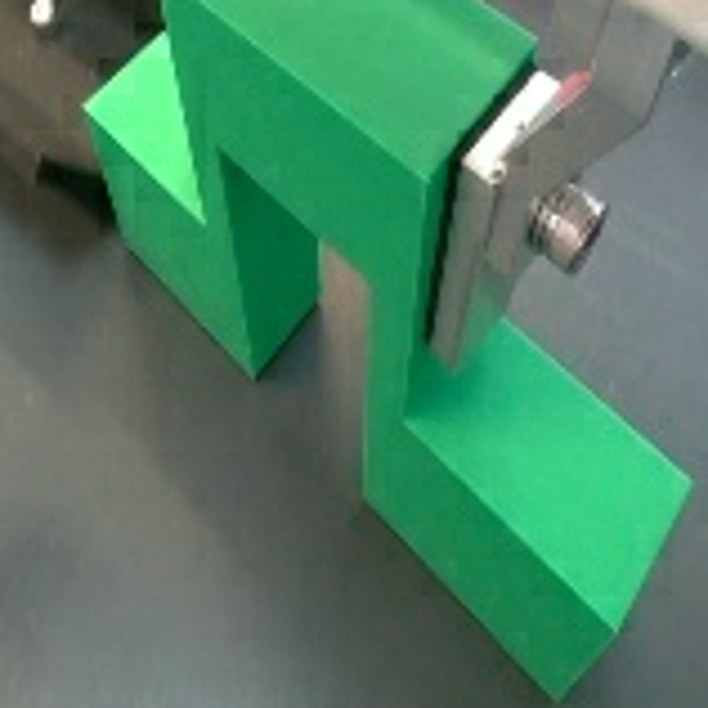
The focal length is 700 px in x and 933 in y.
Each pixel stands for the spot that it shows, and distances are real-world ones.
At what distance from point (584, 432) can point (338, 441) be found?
7.1 cm

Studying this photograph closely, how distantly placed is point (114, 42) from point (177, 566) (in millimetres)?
157

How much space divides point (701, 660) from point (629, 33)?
129 mm

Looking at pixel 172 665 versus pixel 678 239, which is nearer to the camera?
pixel 172 665

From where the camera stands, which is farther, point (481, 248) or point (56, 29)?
point (56, 29)

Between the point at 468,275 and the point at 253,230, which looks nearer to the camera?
the point at 468,275

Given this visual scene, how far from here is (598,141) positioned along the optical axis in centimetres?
10.0

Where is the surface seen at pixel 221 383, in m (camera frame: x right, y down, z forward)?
(-0.039, 0.006, 0.203)

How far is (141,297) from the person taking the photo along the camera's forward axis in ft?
0.707

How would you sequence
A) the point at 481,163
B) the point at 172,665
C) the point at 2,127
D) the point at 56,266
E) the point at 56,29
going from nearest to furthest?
the point at 481,163, the point at 172,665, the point at 2,127, the point at 56,266, the point at 56,29

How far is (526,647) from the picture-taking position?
16.4 cm

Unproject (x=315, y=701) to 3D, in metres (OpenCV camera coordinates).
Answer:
(-0.009, 0.062, 0.167)

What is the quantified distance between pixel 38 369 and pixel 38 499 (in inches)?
1.29

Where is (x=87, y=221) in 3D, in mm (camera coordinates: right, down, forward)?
(-90, -33, 228)

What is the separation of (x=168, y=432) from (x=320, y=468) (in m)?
0.044

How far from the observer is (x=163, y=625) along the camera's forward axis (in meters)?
0.174

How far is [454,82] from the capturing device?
11.3 cm

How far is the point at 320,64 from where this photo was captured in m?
0.115

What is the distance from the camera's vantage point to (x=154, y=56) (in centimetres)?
19.8

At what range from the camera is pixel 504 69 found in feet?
0.375

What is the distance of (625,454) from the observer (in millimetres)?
145

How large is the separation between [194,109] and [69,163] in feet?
0.242

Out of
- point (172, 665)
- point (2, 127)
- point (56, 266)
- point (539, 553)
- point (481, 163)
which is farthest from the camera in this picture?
point (56, 266)
